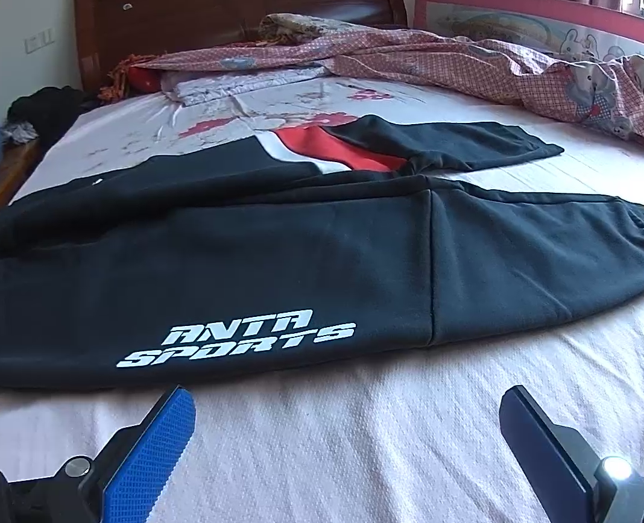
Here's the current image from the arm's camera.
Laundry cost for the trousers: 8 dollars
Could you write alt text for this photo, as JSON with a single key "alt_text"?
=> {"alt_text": "Dark sports trousers with white lettering spread on a pale bedsheet, with two gripper jaws in the foreground"}
How far apart are the crumpled quilt at (x=561, y=76) and the bed at (x=350, y=486) in real space, point to point (m)? Round it. Use a full sentence.
=> The bed at (x=350, y=486) lies at a distance from the crumpled quilt at (x=561, y=76) of about 0.83 metres.
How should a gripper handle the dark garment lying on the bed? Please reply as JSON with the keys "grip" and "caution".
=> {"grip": "Pinch a fold or edge of the fabric gently and lift slowly", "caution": "Avoid scraping the printed lettering or catching the sheet underneath"}
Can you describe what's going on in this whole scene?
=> A pair of dark sports trousers is laid out on a bed with a pale sheet, and rumpled patterned bedding lies toward the back near a dark wooden headboard. Two gripper jaws, one showing a blue textured pad, reach in at the bottom of the view.
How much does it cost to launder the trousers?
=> Laundering the trousers costs 8 dollars.
